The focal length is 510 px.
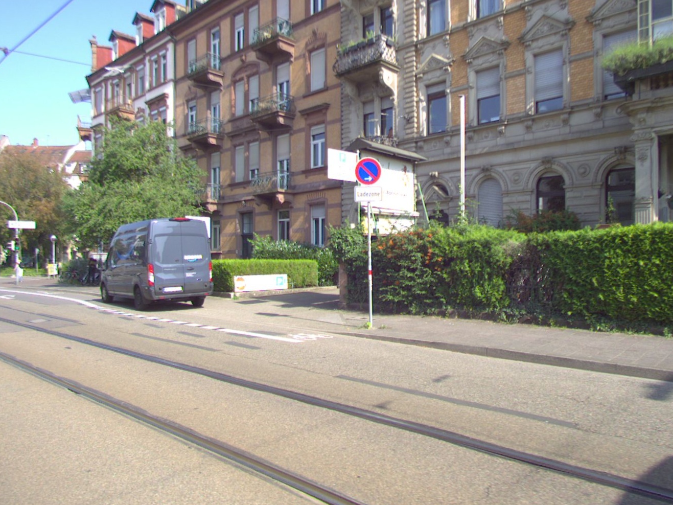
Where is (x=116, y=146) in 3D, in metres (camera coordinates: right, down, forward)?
(-11.50, -5.39, 27.54)

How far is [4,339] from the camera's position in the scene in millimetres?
10496

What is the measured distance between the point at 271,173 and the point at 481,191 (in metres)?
12.0

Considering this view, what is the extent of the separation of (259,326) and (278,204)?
13149 mm

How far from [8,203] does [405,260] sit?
54.5m

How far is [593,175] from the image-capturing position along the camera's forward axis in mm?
15187

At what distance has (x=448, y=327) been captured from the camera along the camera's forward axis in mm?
10745

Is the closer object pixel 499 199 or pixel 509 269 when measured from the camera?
pixel 509 269

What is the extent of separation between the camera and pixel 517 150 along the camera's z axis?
16895 millimetres

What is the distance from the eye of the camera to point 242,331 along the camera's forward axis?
11232 mm

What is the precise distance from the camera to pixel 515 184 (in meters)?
17.0

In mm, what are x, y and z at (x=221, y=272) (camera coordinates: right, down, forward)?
(-4194, 716, 18941)

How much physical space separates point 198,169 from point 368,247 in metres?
20.5

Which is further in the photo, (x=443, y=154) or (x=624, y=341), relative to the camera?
(x=443, y=154)

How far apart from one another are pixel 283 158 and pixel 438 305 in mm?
15991

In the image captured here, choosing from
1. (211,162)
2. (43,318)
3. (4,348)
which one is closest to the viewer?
(4,348)

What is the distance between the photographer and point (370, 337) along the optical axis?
10109mm

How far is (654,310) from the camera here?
878 cm

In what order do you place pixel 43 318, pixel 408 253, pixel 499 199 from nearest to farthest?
pixel 408 253 → pixel 43 318 → pixel 499 199

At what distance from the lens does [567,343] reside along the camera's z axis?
842 centimetres

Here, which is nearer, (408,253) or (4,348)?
(4,348)

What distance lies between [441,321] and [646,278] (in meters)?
4.29

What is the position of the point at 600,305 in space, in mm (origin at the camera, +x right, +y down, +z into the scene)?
(5051, 987, 9448)
